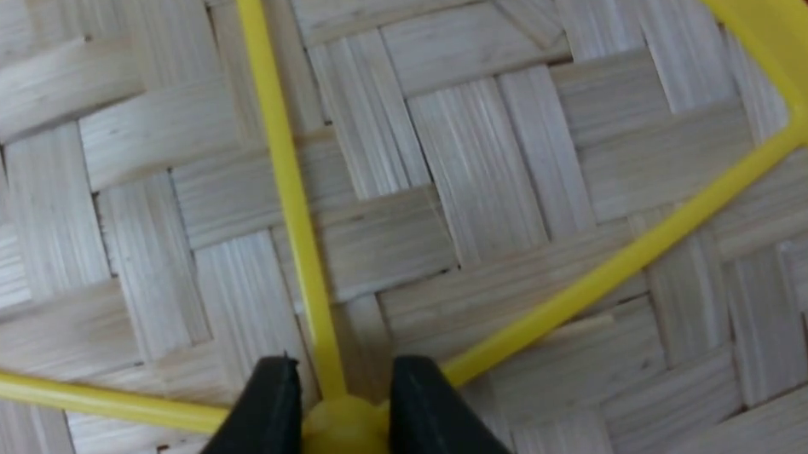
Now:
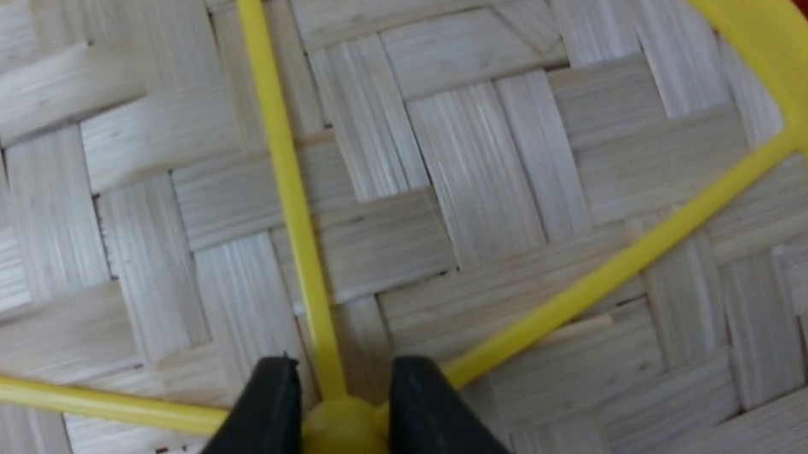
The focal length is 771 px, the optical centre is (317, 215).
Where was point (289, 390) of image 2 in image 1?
on the gripper
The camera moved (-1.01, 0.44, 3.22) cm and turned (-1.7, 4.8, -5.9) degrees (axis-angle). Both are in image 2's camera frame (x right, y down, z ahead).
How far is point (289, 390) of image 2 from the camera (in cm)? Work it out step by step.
In image 1: it moves with the camera, so can't triangulate
Depth ≈ 10.3 cm
